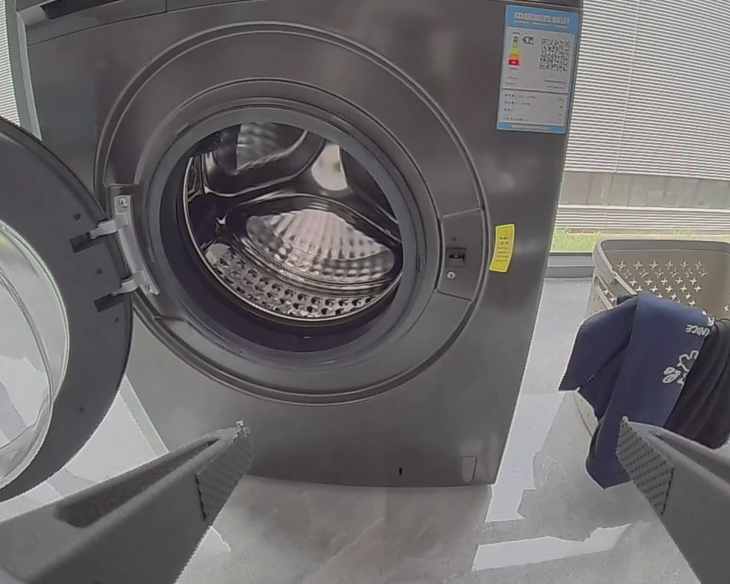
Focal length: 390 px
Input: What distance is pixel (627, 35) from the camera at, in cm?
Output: approximately 83.0 cm
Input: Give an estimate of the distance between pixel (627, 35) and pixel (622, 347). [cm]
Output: approximately 96.9 cm
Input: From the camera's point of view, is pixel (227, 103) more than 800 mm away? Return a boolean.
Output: false
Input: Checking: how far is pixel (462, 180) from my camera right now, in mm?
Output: approximately 352 mm
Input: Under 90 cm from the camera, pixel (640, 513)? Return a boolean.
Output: true
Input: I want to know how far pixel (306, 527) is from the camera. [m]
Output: approximately 0.621 m
